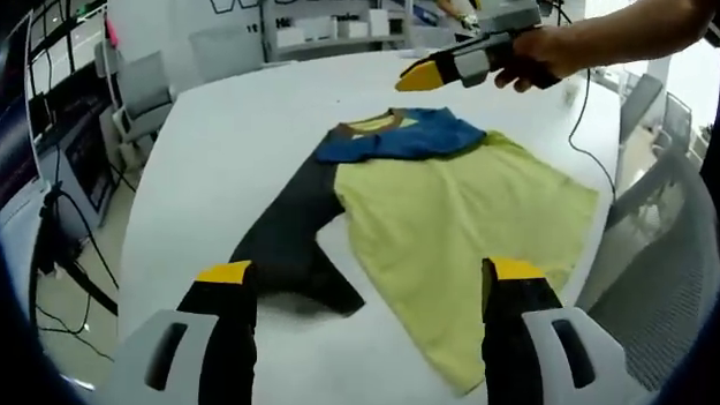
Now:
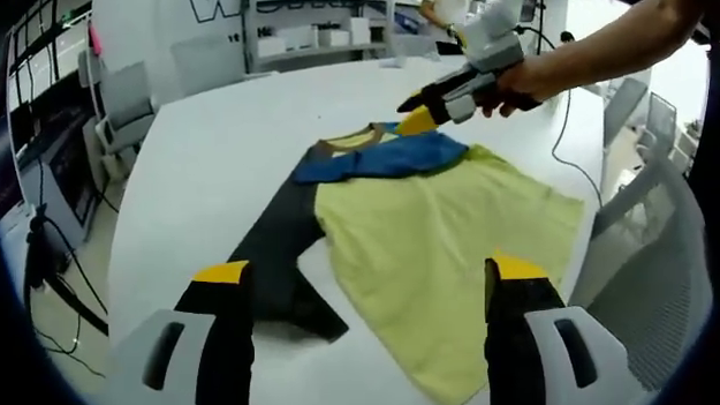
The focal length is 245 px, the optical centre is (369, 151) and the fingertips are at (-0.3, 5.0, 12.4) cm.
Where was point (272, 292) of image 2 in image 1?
[289, 265]
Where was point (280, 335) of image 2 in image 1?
[296, 308]
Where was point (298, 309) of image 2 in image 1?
[315, 280]
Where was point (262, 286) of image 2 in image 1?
[278, 261]
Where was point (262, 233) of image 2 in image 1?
[281, 209]
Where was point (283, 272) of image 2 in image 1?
[301, 246]
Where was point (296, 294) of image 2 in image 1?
[313, 267]
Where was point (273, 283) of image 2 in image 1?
[290, 257]
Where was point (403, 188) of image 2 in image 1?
[421, 170]
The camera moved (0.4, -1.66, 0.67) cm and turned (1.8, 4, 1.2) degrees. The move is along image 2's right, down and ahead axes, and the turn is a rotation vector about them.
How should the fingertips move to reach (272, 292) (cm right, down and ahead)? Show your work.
Same point in image 1: (289, 265)
Lens distortion: too large to triangulate
Depth by eye ≈ 17.8 cm
Right of the camera ≈ -8.6 cm
Down from the camera ≈ 12.5 cm
From the fingertips = (right, down, depth) − fingertips = (-8.6, 12.5, 17.8) − (-0.3, 5.0, 12.4) = (-8.3, 7.5, 5.4) cm
Between the fingers? no
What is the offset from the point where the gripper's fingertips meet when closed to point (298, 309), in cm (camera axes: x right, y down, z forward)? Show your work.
Same point in image 1: (315, 280)
Lens distortion: too large to triangulate
Depth by eye ≈ 17.3 cm
Right of the camera ≈ -6.1 cm
Down from the camera ≈ 13.7 cm
From the fingertips = (right, down, depth) − fingertips = (-6.1, 13.7, 17.3) − (-0.3, 5.0, 12.4) = (-5.8, 8.7, 4.9) cm
Between the fingers? no
